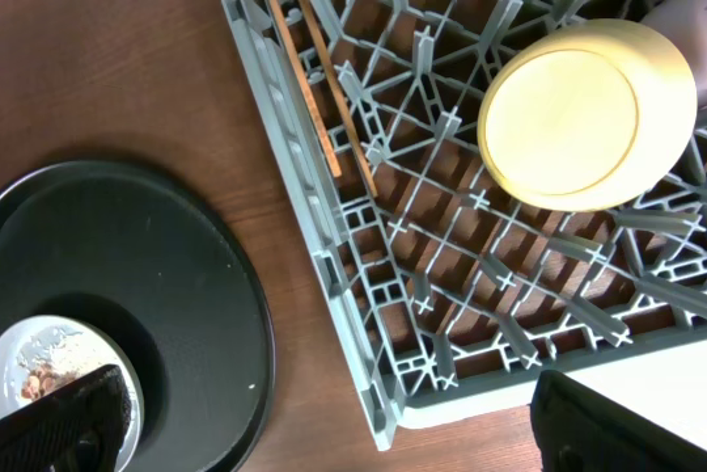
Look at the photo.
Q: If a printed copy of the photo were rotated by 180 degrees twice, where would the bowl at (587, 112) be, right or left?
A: right
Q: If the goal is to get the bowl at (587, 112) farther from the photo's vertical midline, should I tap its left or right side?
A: left
